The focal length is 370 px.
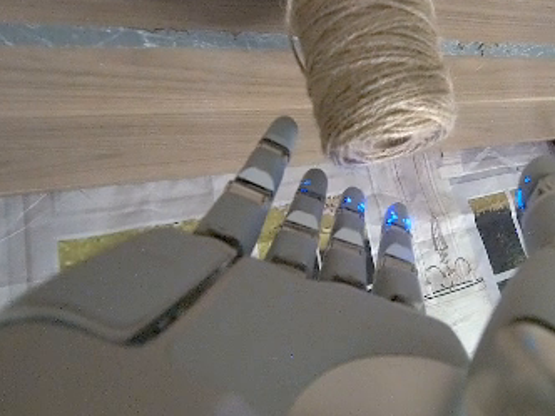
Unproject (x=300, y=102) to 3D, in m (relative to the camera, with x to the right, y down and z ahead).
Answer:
(0.023, -0.090, 0.346)

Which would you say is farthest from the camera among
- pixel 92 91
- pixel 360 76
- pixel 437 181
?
pixel 437 181

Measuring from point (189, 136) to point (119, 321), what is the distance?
1.089 feet

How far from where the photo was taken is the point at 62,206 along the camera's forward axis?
480mm

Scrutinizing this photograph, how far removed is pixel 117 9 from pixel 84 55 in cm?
4.8

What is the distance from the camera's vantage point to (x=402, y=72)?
0.141 meters

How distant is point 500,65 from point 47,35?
34.8 centimetres

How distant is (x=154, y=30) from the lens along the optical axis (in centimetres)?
24.3

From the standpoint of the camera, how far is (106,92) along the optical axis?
30.2 cm

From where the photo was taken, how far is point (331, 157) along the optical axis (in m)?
0.164

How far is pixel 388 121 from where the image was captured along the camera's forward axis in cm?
14.3

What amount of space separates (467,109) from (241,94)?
0.892 ft

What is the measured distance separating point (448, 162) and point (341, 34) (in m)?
0.492

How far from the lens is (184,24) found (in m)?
0.240

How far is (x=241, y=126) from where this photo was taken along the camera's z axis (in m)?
0.378

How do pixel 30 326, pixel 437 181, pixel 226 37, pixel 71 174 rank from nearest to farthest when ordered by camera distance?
pixel 30 326, pixel 226 37, pixel 71 174, pixel 437 181

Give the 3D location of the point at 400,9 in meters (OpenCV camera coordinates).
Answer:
(0.051, -0.077, 0.145)

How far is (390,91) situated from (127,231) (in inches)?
15.73

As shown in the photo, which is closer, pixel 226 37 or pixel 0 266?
pixel 226 37

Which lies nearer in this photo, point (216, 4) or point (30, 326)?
point (30, 326)

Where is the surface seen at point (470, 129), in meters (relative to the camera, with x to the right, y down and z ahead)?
(0.276, -0.105, 0.482)

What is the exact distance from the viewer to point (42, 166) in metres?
0.409

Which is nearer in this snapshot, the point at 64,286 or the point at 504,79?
the point at 64,286
